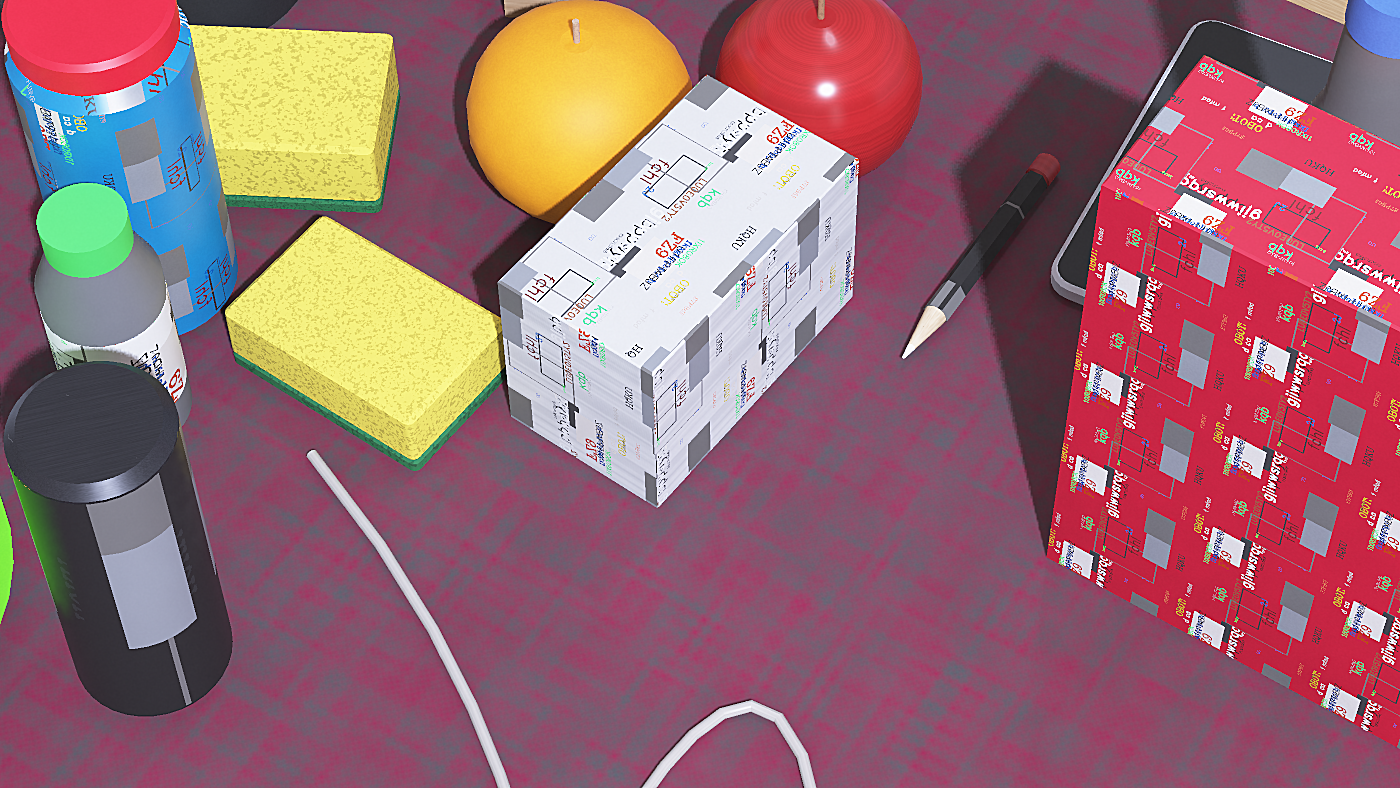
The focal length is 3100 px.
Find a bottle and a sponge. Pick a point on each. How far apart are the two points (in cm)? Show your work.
Bottle: at (106, 290), depth ~ 103.1 cm
Sponge: at (368, 342), depth ~ 108.5 cm
Gap across the image ~ 8.3 cm
Depth gap = 108.5 - 103.1 = 5.4 cm
Straight-line distance = sqrt(gap across the image**2 + depth gap**2) = sqrt(8.3**2 + 5.4**2) = 9.9 cm
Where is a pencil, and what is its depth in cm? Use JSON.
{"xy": [985, 248], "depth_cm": 113.5}
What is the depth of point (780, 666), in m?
1.04
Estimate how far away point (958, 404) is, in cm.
110.5
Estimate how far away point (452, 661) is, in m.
1.04
